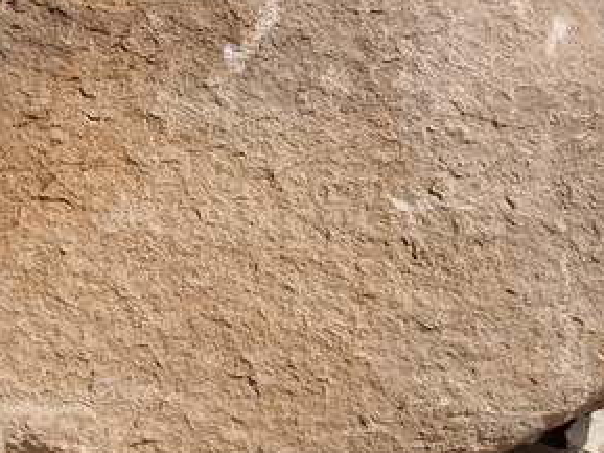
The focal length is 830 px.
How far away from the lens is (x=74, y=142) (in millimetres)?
1990

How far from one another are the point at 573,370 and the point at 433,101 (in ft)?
2.37

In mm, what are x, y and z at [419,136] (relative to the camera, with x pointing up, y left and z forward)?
(222, -285, 2057)

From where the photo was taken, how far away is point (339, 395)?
196 cm

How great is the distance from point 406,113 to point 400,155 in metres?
0.11

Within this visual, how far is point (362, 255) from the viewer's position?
2.00 metres

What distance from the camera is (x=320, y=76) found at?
2.06 m

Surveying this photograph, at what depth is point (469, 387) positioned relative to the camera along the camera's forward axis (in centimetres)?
202

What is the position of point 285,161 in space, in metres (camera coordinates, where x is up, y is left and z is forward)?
(0.16, 0.04, 2.01)

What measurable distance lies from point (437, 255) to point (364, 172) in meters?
0.26

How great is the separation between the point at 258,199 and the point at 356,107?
1.10ft

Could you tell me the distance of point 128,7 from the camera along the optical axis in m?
2.04

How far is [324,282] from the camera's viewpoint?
1977mm

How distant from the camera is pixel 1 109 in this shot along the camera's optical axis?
6.56ft

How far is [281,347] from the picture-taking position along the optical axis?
1.95 m

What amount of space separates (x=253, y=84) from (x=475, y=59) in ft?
1.88

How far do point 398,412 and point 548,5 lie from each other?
3.88 feet

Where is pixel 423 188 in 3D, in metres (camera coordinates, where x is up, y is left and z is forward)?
(0.09, -0.29, 2.04)
